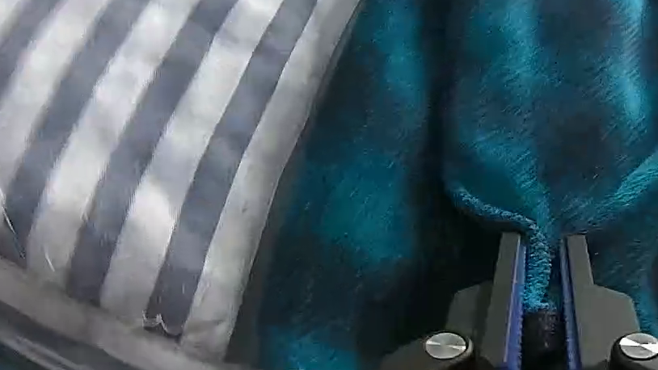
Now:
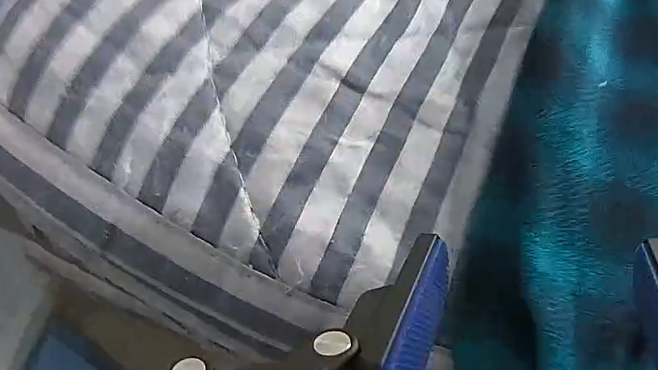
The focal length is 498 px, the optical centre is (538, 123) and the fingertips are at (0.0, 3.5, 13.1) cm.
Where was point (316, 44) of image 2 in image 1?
out of view
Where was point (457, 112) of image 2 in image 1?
[278, 26]
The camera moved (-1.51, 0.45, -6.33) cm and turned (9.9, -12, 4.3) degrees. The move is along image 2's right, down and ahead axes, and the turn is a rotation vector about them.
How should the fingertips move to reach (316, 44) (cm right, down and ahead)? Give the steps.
In image 1: out of view, so can't triangulate
Depth ≈ 18.7 cm
Right of the camera ≈ -9.1 cm
Down from the camera ≈ -3.2 cm
Offset = (right, down, depth) - fingertips = (-9.1, -3.2, 18.7) - (0.0, 3.5, 13.1) = (-9.1, -6.7, 5.6) cm
Is that point where the fingertips would close? no
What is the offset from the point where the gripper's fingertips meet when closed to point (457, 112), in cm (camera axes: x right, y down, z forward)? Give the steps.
In image 1: (278, 26)
Lens distortion: too large to triangulate
Depth ≈ 21.9 cm
Right of the camera = (x - centre x) · depth / focal length = (457 - 538) · 21.9 / 498 = -3.6 cm
Down from the camera = (y - centre y) · depth / focal length = (112 - 123) · 21.9 / 498 = -0.5 cm
Offset = (right, down, depth) - fingertips = (-3.6, -0.5, 21.9) - (0.0, 3.5, 13.1) = (-3.6, -4.0, 8.8) cm
Is that point where the fingertips would close? no
